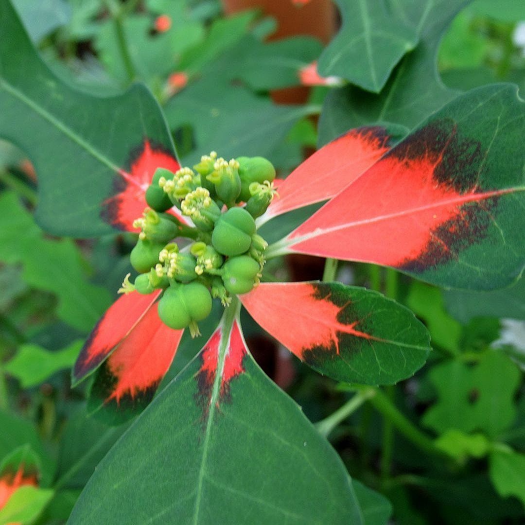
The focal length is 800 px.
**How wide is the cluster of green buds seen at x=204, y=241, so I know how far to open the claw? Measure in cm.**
1.8

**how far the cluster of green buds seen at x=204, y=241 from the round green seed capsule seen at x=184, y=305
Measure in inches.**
0.4

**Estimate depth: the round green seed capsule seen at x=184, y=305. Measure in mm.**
78

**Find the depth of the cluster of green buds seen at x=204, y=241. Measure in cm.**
8.6

